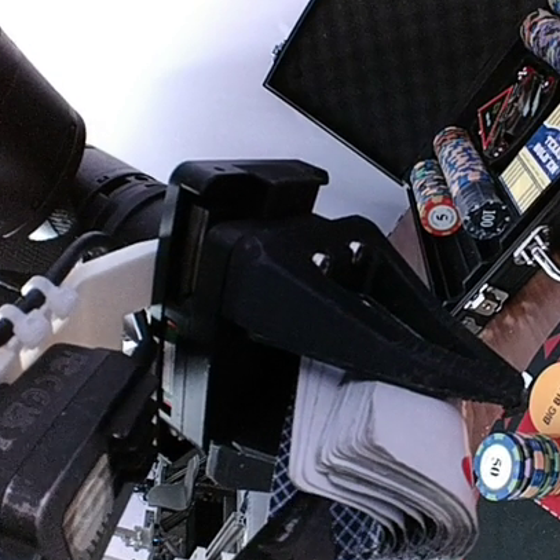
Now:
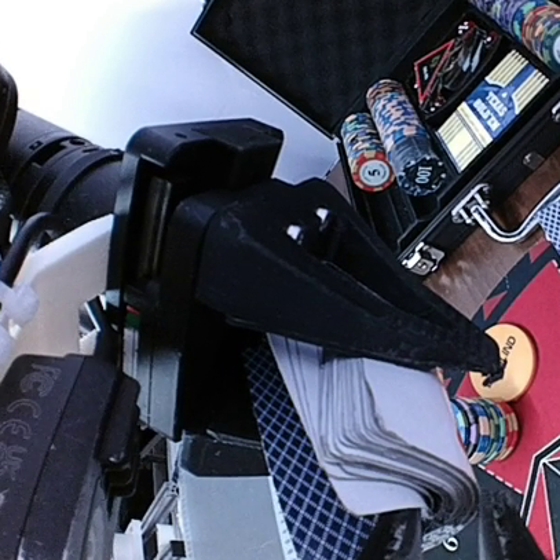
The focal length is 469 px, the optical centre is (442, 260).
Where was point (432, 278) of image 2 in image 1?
[497, 319]
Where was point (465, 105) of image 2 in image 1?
[526, 149]
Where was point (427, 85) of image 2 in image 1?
[490, 131]
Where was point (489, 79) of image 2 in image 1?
[547, 123]
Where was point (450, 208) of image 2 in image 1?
[512, 250]
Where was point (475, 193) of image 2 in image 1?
[535, 235]
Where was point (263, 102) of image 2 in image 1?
[335, 151]
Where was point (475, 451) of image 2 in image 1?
[529, 485]
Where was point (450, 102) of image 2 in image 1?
[512, 147]
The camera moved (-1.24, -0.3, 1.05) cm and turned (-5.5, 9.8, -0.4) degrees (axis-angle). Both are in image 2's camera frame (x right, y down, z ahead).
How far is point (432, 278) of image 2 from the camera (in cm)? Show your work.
Match in image 1: (497, 319)
Lens distortion: small
Corrected for the turn = (497, 319) rotated by (5.5, -9.8, 0.4) degrees = (416, 273)
Shift in x = 416 − 432 = -16 px
Pixels from centre = 416 − 442 = -26 px
Depth = (focal length × move right − pixels from centre × move ahead) ÷ shift = (469 × (-1.24) − (-26) × 1.05) ÷ (-16) = (-581.56 − (-27.3)) ÷ (-16) = -554.26 ÷ (-16) = 34.6 cm
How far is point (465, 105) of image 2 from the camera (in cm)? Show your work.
Match in image 1: (526, 149)
Lens distortion: too large to triangulate
Depth ≈ 34.1 cm
